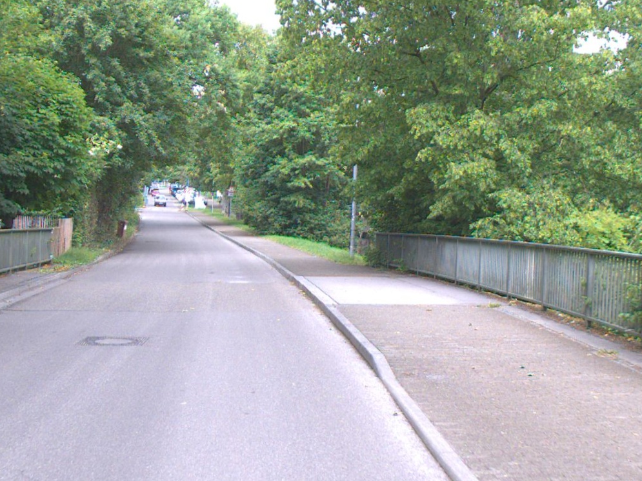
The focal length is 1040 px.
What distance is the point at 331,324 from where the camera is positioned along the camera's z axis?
584 inches

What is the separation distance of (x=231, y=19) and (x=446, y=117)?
5464 centimetres

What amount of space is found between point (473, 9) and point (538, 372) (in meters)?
14.6

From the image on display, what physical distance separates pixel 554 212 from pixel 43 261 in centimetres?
1383

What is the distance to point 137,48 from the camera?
4033 cm

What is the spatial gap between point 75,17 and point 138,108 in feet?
13.9

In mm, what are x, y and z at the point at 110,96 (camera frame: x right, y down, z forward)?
(-7872, -5142, 38690)

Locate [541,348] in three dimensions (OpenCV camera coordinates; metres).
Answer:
(2.41, 1.12, 11.50)

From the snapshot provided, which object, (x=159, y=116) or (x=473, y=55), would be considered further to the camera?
(x=159, y=116)

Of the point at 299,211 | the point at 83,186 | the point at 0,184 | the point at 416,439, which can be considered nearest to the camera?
the point at 416,439

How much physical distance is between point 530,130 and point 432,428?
52.1 feet

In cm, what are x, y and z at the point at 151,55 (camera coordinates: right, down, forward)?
(-649, -674, 3953)

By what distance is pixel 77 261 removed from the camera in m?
30.1

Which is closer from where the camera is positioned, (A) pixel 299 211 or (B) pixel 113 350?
(B) pixel 113 350

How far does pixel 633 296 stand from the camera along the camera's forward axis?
39.9 feet

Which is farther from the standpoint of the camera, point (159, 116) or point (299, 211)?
point (299, 211)

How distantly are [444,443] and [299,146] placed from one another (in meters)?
55.8

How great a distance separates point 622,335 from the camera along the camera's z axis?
1265 centimetres

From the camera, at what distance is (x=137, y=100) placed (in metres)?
40.7

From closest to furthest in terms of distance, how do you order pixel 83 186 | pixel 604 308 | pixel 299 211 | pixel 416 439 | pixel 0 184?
pixel 416 439 → pixel 604 308 → pixel 0 184 → pixel 83 186 → pixel 299 211

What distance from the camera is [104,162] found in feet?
117

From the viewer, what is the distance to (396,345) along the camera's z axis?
11404 millimetres

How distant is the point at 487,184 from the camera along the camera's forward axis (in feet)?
71.8
